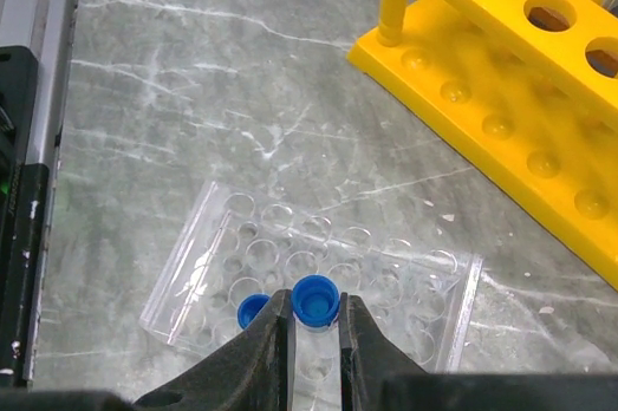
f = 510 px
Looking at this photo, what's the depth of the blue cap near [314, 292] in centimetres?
13.7 centimetres
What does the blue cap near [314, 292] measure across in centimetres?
1.2 centimetres
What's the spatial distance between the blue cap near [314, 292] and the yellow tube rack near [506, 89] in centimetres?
20.9 centimetres
